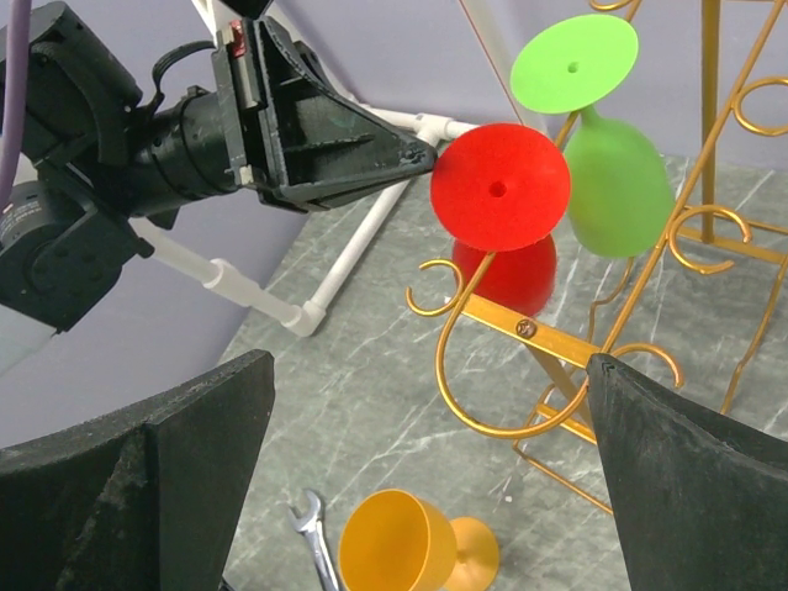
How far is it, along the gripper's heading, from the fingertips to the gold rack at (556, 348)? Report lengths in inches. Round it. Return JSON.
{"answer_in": 2}
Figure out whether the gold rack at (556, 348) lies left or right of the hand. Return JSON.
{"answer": "right"}
